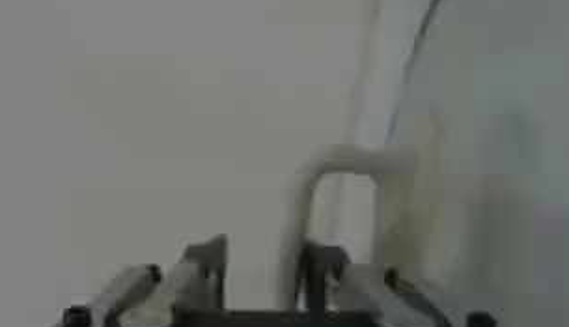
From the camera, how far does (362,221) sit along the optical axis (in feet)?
1.55

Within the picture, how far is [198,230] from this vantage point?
0.49 m

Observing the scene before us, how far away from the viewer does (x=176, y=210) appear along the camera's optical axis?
48.4cm

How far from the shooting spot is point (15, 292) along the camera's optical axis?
471 millimetres

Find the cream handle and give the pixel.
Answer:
(357, 193)

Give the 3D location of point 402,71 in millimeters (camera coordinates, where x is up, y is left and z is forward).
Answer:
(63, -80, 427)

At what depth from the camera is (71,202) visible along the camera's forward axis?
46.6cm

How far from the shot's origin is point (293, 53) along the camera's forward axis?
1.556 ft

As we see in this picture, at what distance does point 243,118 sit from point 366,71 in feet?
0.34

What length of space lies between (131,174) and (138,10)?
126 millimetres

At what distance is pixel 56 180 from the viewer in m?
0.46

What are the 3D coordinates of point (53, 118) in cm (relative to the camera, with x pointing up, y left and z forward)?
(3.4, 17.5, 45.1)

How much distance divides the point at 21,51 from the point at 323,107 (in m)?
0.23

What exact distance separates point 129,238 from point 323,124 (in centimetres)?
17.6

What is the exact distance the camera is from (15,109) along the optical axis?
0.44 meters
